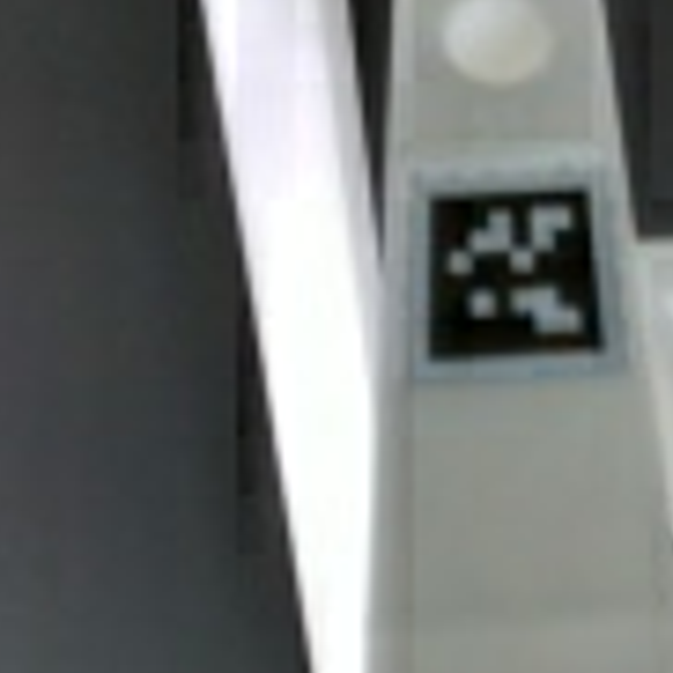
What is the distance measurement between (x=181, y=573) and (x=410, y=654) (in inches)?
7.70

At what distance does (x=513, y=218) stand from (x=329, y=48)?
85 millimetres

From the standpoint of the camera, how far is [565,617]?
0.354 ft

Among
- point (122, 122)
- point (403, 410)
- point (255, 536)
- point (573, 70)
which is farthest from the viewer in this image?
point (255, 536)

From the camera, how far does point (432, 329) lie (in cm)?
13.2

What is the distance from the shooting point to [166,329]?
27.5 cm

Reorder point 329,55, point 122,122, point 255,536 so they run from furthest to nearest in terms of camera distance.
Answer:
point 255,536 → point 122,122 → point 329,55

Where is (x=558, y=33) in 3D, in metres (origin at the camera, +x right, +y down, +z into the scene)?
(0.031, -0.024, 0.161)

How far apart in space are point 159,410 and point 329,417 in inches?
2.17

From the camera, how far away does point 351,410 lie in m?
0.24

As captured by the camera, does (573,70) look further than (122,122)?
No

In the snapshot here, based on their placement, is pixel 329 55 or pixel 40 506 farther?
pixel 40 506

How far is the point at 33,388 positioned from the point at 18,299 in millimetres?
14

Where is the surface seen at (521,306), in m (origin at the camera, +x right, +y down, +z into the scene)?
(0.021, -0.002, 0.132)

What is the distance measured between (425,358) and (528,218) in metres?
0.02

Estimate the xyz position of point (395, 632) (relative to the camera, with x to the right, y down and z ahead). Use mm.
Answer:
(6, 16, 111)

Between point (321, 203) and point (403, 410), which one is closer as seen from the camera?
point (403, 410)

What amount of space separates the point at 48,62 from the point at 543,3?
126 millimetres

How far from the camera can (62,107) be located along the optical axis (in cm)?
25.9

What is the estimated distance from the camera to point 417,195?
0.14 m

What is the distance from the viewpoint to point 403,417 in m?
0.12

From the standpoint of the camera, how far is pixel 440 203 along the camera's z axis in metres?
0.14

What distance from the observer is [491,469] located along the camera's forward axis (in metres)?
0.12
